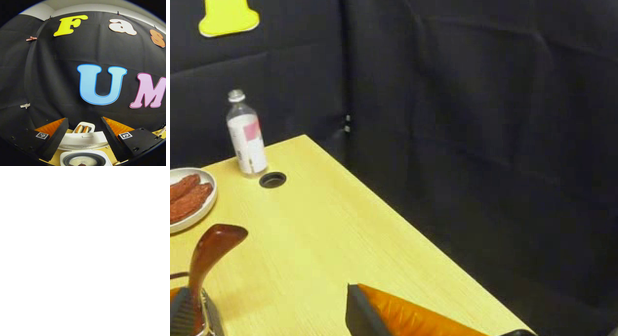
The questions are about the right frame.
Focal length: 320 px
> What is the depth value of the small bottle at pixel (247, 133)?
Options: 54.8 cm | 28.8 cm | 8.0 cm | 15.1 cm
54.8 cm
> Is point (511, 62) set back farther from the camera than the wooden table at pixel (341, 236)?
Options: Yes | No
Yes
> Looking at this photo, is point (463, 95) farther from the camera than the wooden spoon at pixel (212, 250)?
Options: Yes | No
Yes
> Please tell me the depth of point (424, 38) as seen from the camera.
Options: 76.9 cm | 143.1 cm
76.9 cm
